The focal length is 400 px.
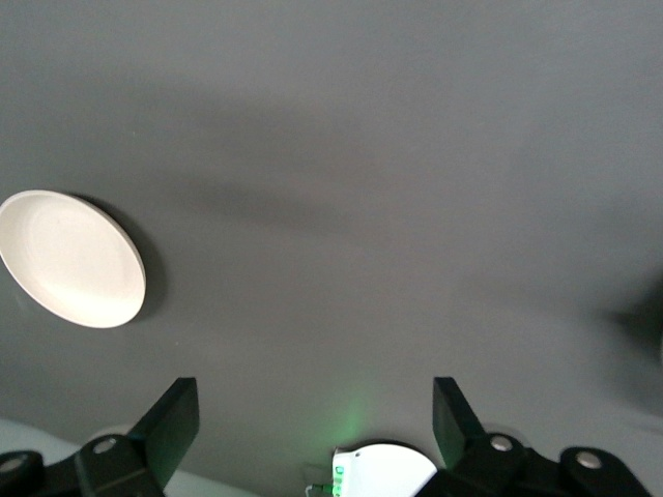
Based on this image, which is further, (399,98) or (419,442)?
(419,442)

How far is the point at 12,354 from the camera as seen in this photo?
656 mm

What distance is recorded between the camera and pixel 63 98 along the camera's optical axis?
1.374 feet

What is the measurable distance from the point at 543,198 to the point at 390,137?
0.529 feet

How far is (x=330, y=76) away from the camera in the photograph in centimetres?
36.5

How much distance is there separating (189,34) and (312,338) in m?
0.37

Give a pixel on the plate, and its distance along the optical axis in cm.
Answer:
[73,260], 52.4 cm

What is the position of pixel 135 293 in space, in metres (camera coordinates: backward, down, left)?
(-0.521, 0.057, 0.260)

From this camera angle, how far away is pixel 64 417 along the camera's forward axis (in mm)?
726

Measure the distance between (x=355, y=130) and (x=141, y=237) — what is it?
29.7 centimetres

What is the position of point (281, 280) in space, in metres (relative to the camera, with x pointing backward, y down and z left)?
(-0.488, 0.036, 0.064)

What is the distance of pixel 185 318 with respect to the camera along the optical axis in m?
0.55

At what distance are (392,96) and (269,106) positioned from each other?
11.7cm

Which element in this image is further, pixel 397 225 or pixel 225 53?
pixel 397 225

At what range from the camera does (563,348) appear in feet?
1.54

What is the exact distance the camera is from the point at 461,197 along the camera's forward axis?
40.1cm

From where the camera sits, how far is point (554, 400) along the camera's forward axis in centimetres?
51.3

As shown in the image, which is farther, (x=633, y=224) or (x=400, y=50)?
(x=633, y=224)
